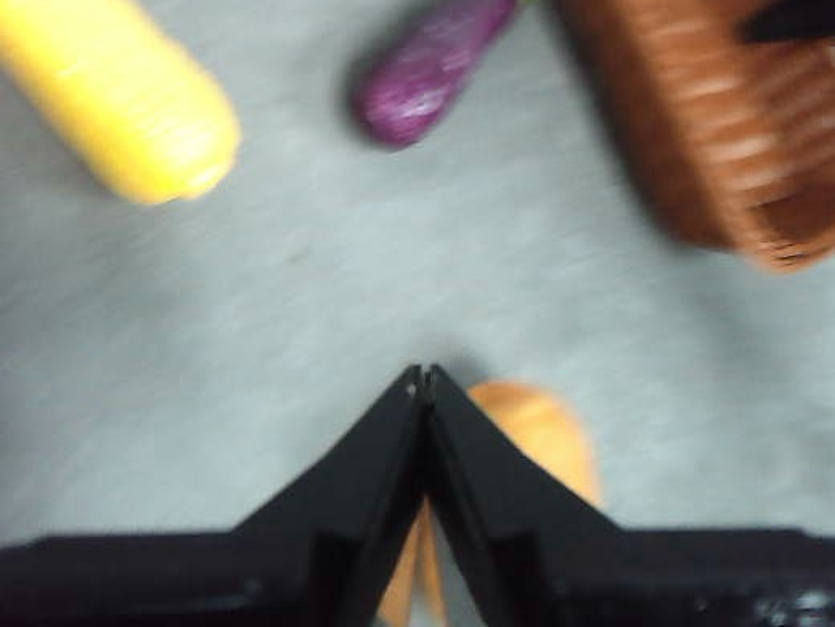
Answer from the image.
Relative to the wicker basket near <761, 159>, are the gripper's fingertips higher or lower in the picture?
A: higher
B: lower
B

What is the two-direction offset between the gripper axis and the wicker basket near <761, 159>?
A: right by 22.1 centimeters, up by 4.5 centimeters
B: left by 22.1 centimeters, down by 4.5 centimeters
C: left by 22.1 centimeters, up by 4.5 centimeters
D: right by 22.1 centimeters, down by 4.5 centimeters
D

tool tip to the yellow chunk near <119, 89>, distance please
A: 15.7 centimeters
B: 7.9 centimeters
A

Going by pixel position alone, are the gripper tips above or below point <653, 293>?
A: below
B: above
A

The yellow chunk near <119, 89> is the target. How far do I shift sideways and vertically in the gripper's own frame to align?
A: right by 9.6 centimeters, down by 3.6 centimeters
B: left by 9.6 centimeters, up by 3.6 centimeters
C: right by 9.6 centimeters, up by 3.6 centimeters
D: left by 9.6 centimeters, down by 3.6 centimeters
B

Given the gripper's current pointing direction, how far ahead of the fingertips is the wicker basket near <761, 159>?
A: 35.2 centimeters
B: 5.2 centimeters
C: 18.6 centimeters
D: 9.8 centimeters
A

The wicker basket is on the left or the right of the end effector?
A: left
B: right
B

